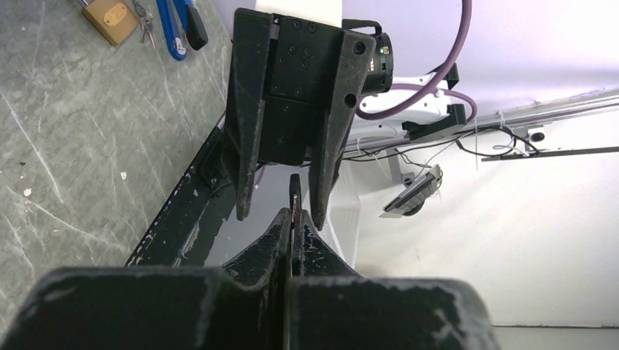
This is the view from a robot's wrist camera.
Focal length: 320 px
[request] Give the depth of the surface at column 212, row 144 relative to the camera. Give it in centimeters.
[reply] 58.5 cm
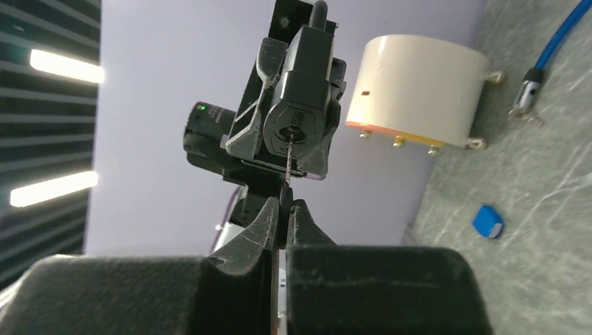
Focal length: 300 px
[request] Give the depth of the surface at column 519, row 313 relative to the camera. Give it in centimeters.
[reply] 41.6 cm
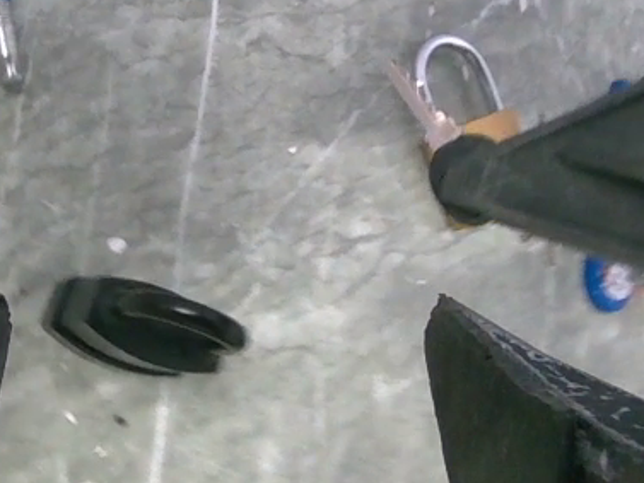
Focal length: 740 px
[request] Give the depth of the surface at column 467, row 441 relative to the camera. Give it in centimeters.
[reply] 12.5 cm
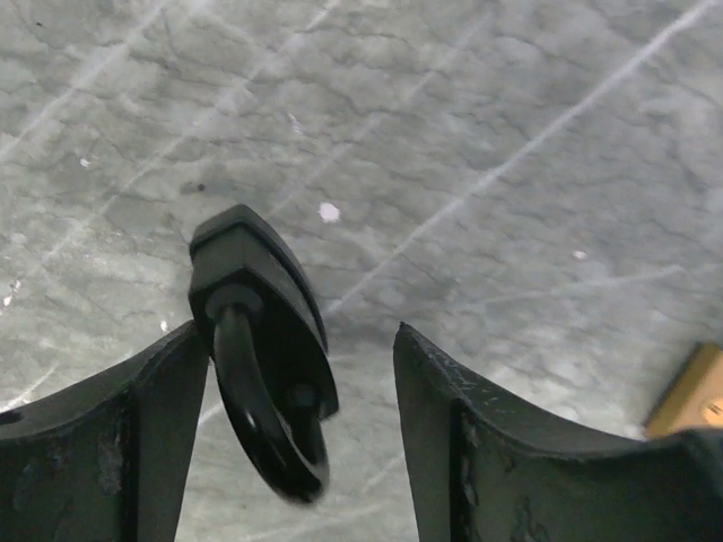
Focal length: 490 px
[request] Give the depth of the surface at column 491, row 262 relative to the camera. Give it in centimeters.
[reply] 18.3 cm
